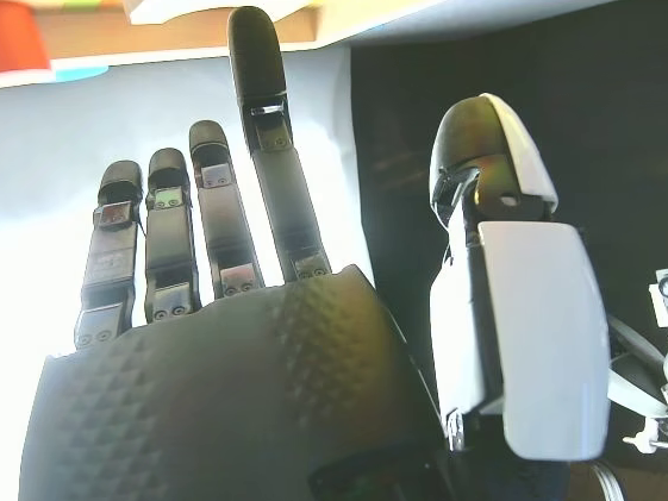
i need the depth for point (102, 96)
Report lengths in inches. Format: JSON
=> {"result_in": 14.3}
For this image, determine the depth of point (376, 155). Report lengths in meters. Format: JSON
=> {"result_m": 0.560}
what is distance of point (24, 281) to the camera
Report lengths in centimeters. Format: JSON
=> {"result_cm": 34.0}
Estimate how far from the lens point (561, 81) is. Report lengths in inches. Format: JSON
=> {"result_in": 19.2}
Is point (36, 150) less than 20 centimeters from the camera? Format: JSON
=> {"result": false}
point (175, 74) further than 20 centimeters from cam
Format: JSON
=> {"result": true}
